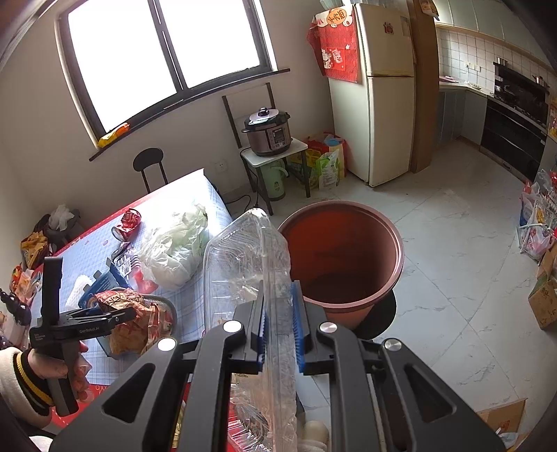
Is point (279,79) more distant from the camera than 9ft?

nope

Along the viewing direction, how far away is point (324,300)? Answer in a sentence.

Point (324,300) appears at a camera distance of 1.7ft.

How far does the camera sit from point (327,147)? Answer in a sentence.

As far as I can tell, point (327,147) is 5.1ft from the camera.

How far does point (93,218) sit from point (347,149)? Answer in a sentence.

The Euclidean distance from point (347,149) to point (93,218) measures 7.1ft.

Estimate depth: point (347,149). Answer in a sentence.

The z-distance from the camera to point (347,149) is 5.1ft.

